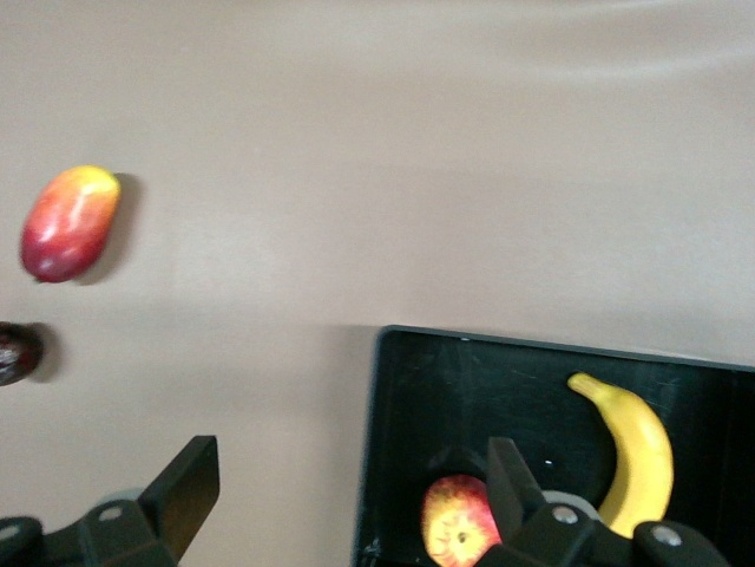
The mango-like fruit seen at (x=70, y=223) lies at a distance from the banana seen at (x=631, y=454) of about 52.6 centimetres.
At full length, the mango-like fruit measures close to 12.0 centimetres.
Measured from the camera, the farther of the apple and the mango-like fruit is the mango-like fruit.
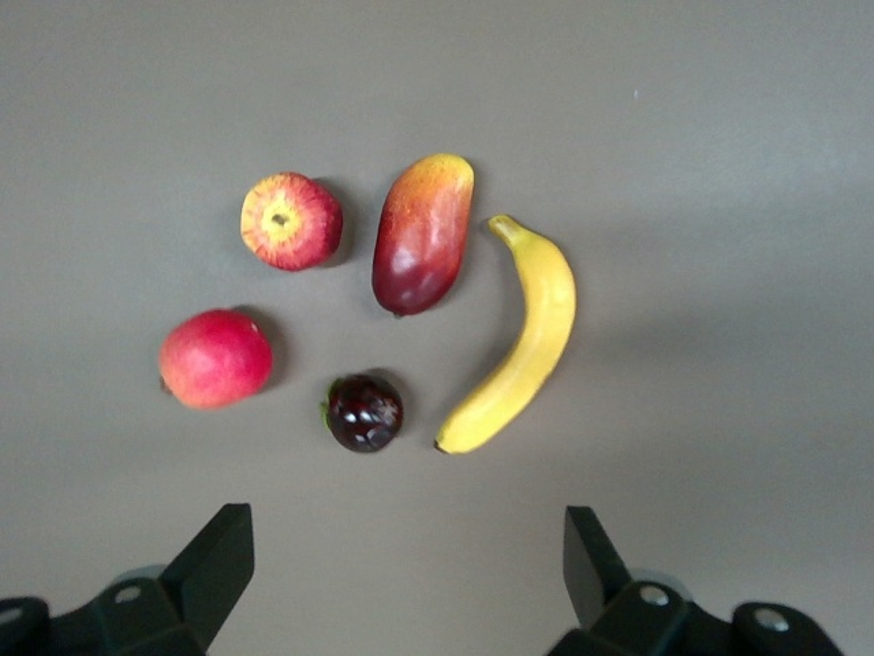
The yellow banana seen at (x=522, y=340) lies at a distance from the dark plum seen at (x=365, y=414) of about 13.0 centimetres.
